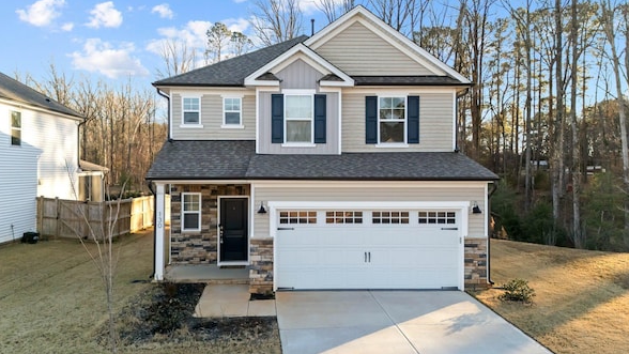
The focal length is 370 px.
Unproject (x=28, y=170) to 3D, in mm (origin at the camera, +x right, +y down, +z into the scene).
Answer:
(-11972, -273, 15365)

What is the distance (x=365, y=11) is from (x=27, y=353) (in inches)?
440

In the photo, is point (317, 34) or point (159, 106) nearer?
point (317, 34)

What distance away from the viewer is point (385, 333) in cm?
674

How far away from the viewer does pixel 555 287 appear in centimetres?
967

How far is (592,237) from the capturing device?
17.2 m

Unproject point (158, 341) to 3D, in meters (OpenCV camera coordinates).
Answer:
(-2.64, 2.79, 6.32)

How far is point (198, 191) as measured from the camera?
11.0 m

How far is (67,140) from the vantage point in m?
18.1

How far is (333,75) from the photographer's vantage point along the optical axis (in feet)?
33.9

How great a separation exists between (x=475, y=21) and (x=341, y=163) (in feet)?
62.0

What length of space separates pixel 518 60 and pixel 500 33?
7.51 feet

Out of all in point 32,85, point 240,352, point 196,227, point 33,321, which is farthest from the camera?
point 32,85

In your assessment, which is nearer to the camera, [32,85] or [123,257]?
[123,257]

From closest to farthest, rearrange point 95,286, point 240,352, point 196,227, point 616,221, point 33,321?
point 240,352 < point 33,321 < point 95,286 < point 196,227 < point 616,221

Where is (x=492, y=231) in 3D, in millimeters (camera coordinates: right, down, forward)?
(8575, 2619, 18264)

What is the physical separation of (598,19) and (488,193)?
17422 mm

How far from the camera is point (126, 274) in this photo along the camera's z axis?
34.7 ft

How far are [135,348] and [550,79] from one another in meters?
25.1

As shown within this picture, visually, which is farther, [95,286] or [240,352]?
[95,286]

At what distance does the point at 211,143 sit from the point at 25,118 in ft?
32.4

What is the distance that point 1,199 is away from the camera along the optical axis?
13786mm

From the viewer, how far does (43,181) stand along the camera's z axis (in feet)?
53.8
